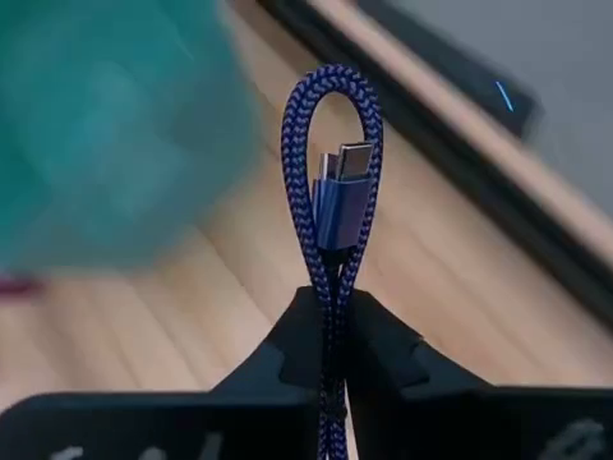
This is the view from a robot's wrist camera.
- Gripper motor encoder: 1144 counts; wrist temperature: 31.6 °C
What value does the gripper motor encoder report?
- The gripper motor encoder reports 1144 counts.
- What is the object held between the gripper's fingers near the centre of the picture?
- A folded blue braided cable
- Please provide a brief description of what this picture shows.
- A black gripper holds a folded, braided cable above a light wooden surface, with a blurred teal object on one side and dark objects in the background.
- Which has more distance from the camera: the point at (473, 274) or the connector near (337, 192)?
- the point at (473, 274)
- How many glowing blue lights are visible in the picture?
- There is one glowing blue light.
